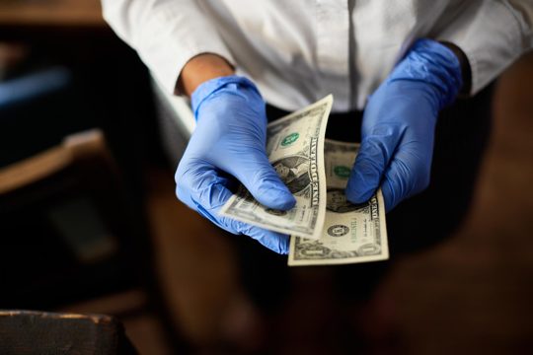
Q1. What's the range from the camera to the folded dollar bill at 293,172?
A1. around 53.7 cm

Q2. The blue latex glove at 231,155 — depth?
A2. around 51.4 cm

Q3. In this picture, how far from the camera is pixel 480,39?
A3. around 54.7 cm

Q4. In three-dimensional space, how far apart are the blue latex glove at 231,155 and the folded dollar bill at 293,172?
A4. around 5.0 cm

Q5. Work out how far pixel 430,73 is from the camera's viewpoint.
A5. around 55.0 cm

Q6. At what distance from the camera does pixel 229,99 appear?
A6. around 53.9 cm

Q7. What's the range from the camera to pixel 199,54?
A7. around 55.9 cm

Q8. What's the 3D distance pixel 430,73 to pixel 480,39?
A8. around 4.2 cm

